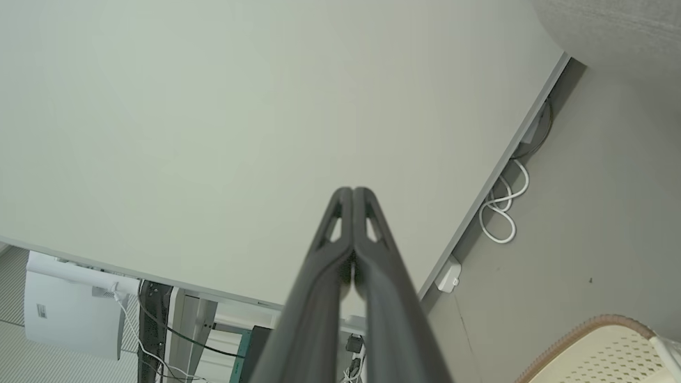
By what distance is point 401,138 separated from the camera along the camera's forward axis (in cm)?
75.4

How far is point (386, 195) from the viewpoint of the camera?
82.1cm

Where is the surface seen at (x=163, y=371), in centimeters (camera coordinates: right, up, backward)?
(-70.4, -71.4, -138.4)

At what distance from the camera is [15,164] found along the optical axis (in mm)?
791

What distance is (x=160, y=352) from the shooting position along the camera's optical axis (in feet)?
4.435

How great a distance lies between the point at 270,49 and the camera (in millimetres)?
658

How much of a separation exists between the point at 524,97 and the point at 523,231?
0.966 ft

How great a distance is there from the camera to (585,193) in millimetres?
613

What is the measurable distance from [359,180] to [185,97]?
0.408m

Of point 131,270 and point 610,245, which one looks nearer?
point 610,245

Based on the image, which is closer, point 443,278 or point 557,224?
point 557,224

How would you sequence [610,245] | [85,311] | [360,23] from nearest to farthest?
[610,245], [360,23], [85,311]

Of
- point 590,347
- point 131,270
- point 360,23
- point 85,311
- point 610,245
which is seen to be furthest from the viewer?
point 85,311

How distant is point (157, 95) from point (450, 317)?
0.904 metres

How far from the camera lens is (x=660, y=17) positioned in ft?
0.654

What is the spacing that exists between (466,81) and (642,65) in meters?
0.463

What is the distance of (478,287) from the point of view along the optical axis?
0.855 m

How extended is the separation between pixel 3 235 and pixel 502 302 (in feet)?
4.110

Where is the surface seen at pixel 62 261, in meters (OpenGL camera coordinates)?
(-0.980, -0.246, -1.222)

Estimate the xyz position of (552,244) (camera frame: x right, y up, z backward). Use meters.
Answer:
(0.423, -0.106, -0.662)

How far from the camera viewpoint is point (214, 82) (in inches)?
27.24

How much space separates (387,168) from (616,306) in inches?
19.26

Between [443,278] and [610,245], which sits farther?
[443,278]
